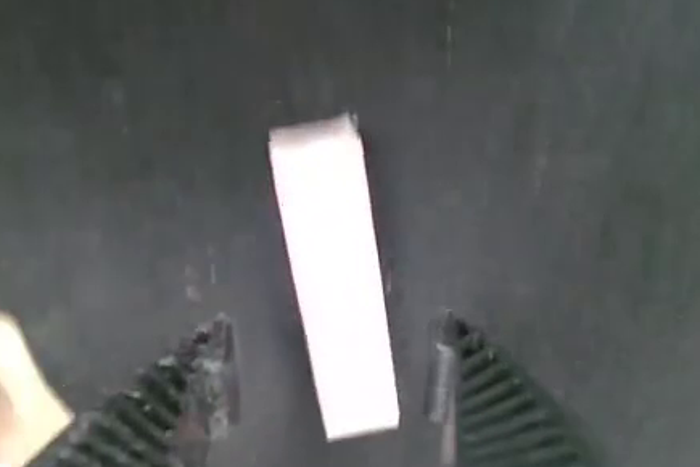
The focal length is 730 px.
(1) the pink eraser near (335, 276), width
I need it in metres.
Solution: 0.018 metres
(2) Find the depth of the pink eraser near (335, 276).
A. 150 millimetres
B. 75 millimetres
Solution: A
